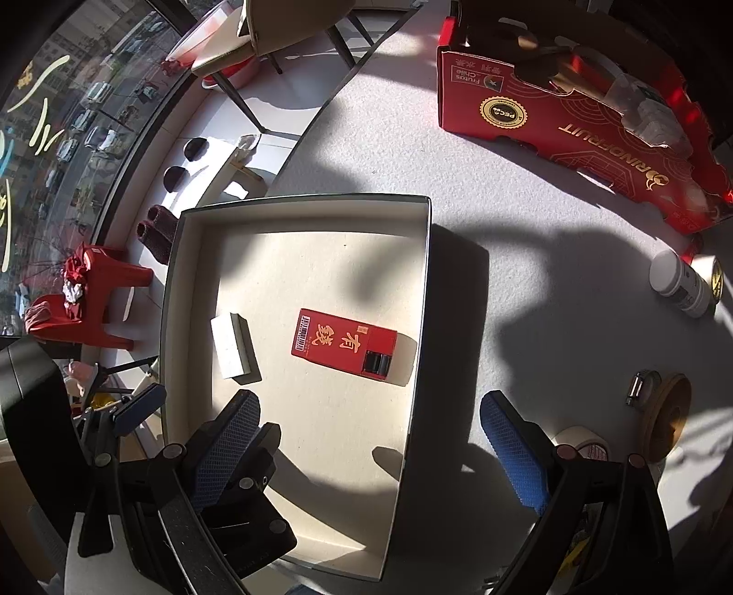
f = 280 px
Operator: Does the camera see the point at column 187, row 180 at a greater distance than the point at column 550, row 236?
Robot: Yep
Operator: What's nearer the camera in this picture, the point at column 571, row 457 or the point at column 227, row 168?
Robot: The point at column 571, row 457
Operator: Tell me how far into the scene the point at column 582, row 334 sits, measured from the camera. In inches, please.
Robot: 6.6 inches
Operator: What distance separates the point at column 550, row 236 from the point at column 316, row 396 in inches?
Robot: 8.3 inches
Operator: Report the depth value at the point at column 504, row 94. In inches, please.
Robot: 4.9 inches
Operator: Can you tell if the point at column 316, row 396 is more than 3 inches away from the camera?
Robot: Yep
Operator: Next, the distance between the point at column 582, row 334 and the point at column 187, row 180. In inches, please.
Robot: 40.0 inches
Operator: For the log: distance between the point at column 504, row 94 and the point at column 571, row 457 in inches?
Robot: 7.7 inches
